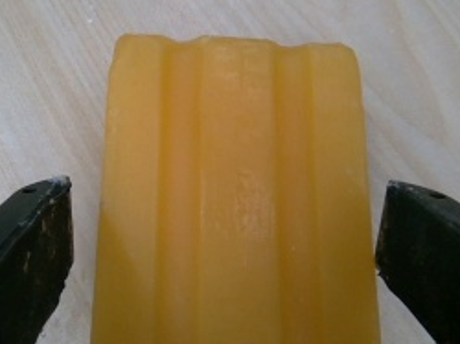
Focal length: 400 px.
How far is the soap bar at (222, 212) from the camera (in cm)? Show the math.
True span ≈ 7.1 cm
Edge pixels: (100, 212), (368, 212)
Span in pixels = 368 - 100 = 268 px
Distance from the camera = focal length * true span / span in pixels = 400 * 7.1 / 268 = 10.6 cm
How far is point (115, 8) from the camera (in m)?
0.146
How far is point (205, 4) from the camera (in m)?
0.148
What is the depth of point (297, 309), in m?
0.101
